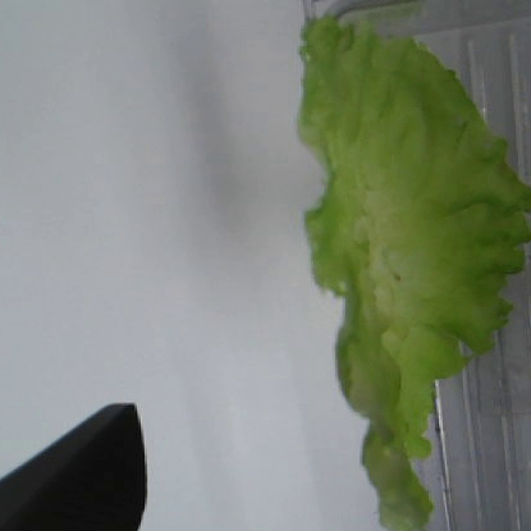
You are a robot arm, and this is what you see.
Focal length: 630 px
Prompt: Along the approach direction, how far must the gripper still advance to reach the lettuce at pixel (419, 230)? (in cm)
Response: 6.2

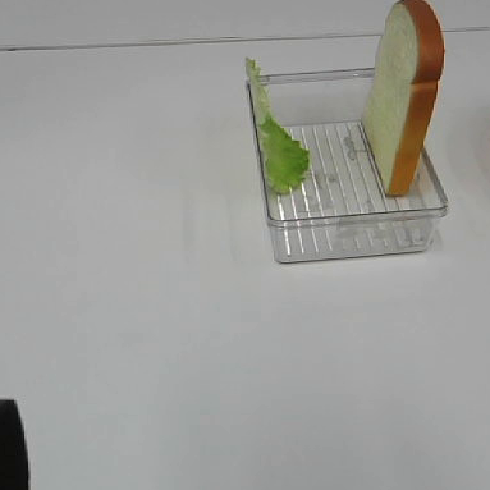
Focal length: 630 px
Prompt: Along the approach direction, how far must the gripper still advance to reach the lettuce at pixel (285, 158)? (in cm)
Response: 41.6

